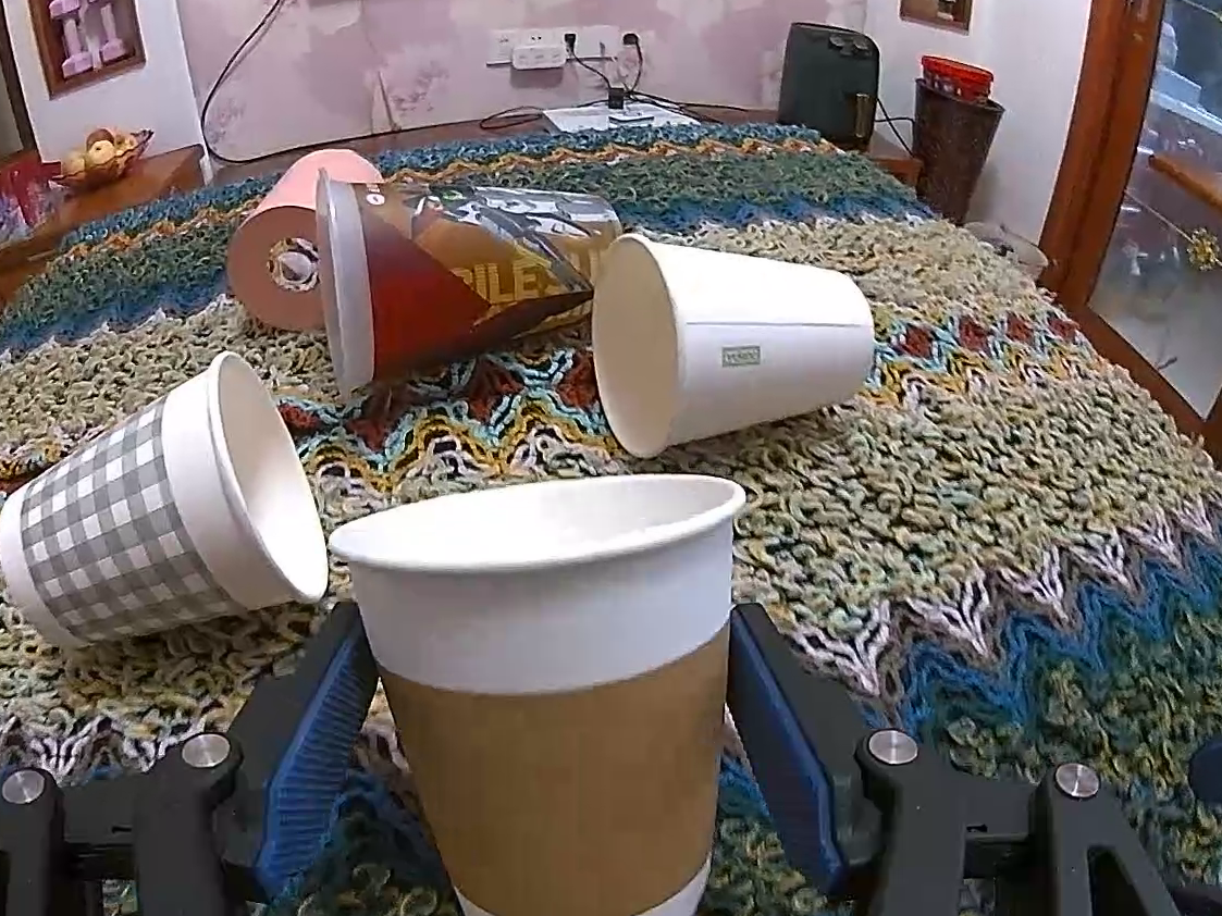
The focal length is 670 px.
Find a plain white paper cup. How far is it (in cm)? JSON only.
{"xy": [706, 344], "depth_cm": 18.4}
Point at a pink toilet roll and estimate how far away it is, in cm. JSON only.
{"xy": [271, 260], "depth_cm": 27.3}
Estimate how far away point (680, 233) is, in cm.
35.6
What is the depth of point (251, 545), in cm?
14.1
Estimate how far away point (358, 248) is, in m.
0.205
